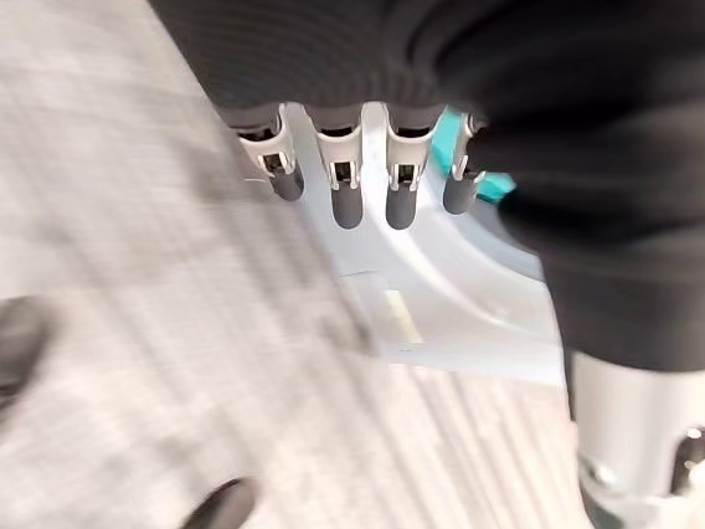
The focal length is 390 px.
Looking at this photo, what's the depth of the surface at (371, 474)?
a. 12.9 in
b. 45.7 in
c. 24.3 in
c
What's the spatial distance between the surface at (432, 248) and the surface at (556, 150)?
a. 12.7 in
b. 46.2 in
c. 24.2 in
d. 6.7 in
a
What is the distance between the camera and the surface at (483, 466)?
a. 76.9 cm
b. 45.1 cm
a
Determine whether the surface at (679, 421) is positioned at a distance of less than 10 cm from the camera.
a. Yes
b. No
a
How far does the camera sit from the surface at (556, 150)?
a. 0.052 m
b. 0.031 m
a
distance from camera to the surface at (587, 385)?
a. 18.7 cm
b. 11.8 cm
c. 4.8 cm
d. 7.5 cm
d
